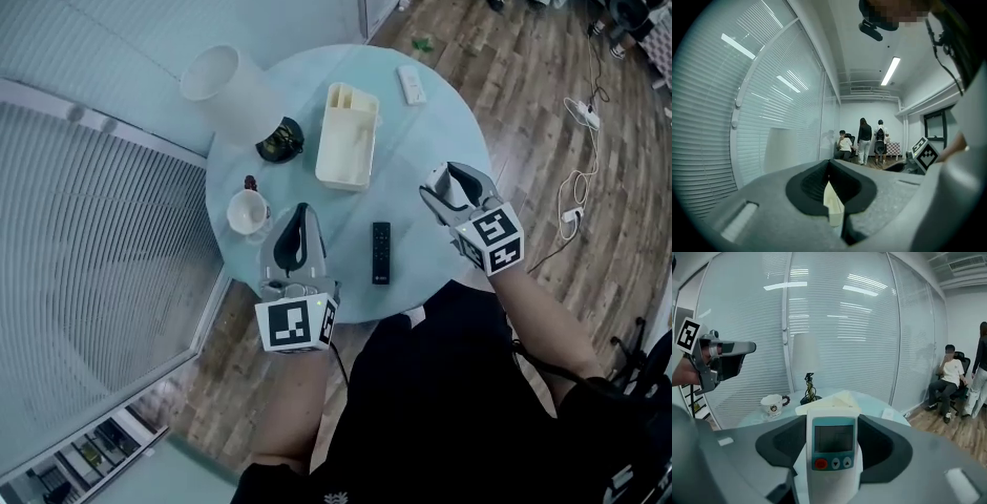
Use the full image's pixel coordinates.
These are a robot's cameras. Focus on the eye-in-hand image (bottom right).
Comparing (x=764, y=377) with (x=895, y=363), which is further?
(x=895, y=363)

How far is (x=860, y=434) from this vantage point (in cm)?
8.0

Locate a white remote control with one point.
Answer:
[833,461]

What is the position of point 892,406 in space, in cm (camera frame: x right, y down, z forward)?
(82.8, 38.1, 103.9)

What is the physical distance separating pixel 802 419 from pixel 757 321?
0.778 metres

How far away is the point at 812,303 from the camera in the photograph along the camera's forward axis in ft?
1.766

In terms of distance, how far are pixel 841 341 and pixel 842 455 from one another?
0.698 m

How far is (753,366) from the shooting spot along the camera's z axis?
57.9 centimetres

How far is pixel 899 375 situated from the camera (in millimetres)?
905

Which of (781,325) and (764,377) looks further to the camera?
(764,377)

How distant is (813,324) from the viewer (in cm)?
59.0

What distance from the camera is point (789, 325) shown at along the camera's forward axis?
0.559 metres

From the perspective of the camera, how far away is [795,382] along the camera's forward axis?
0.692 m

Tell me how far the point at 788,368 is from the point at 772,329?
30.6cm

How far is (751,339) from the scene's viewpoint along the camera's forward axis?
52.0 centimetres

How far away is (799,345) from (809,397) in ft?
0.889

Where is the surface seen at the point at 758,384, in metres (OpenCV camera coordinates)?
(-0.560, 0.059, 0.627)

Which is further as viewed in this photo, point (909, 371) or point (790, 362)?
point (909, 371)
